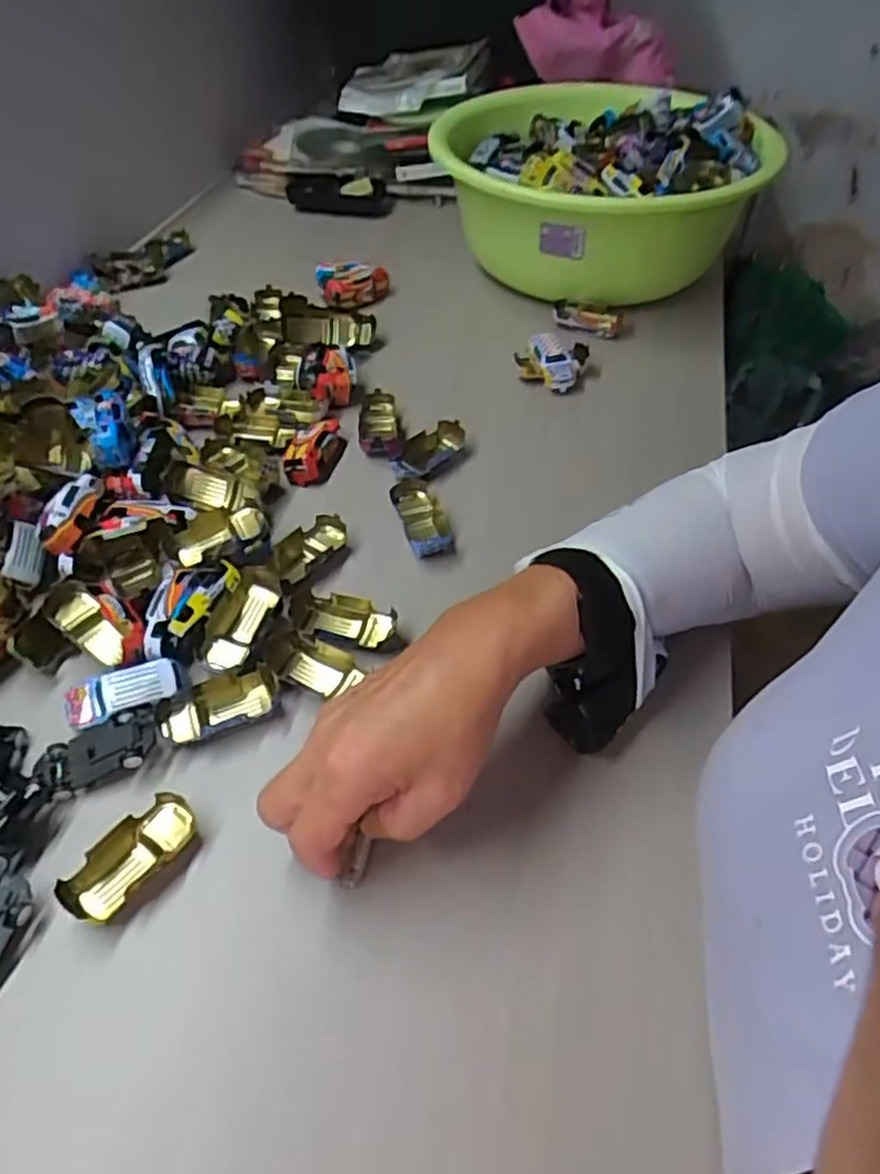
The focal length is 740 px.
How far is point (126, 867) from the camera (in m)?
0.340
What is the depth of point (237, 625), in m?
0.426
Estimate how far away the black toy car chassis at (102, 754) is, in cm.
38.0
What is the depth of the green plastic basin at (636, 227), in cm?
74.6
